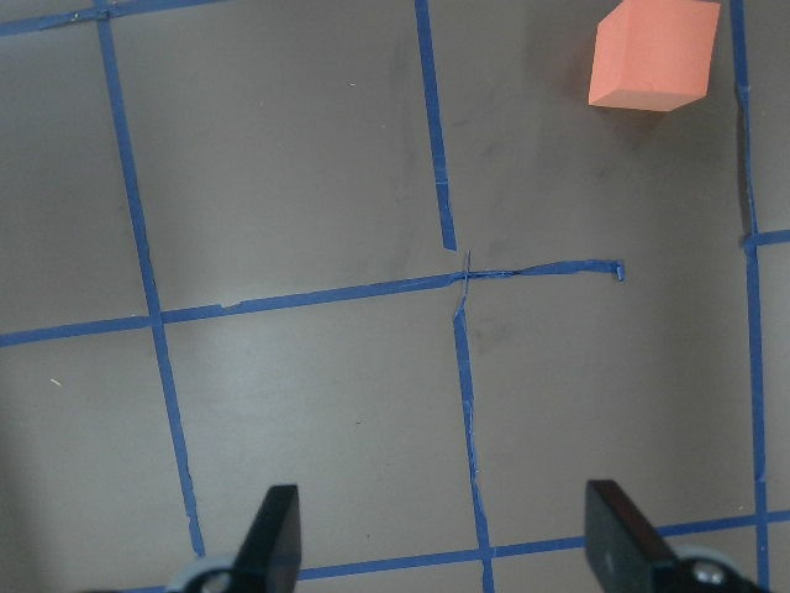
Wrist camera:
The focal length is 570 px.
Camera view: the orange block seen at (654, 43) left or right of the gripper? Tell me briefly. Hmm, right.
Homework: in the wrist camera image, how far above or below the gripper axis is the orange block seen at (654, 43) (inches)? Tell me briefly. I'd say 8.0 inches up.
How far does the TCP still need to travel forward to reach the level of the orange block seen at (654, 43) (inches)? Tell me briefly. About 9.6 inches along the axis.
